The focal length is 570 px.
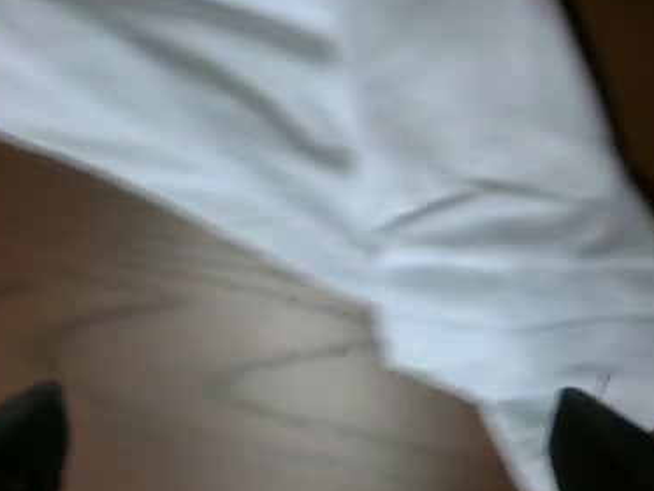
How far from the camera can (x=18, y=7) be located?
236mm

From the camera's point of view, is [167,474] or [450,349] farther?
[167,474]

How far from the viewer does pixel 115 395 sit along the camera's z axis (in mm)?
299

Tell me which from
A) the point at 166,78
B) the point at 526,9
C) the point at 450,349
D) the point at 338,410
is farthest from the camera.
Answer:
the point at 338,410

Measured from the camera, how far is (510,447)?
27.7 centimetres

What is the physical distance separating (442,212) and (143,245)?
0.138 m

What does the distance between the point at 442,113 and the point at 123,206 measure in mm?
149

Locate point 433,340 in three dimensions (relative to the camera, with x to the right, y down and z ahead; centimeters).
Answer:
(4.8, 4.3, 26.1)

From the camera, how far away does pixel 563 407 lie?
95mm

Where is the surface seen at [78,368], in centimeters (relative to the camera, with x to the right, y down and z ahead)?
(-13.0, 6.4, 29.6)

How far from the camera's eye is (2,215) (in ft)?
0.891

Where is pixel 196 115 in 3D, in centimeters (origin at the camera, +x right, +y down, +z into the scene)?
(-5.7, -5.6, 24.3)

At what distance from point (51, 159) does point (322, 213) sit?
12.8cm

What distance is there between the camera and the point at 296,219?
0.254 m

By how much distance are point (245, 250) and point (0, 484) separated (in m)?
0.188

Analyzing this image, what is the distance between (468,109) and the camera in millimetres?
226

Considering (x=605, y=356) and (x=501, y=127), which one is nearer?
(x=501, y=127)

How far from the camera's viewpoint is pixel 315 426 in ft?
0.948

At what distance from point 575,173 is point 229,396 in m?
0.192

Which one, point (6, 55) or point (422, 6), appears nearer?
point (422, 6)

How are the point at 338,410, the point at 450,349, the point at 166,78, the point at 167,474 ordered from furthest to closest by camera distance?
1. the point at 167,474
2. the point at 338,410
3. the point at 450,349
4. the point at 166,78

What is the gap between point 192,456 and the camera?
12.04 inches

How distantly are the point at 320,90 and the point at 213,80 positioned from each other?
4.6 centimetres
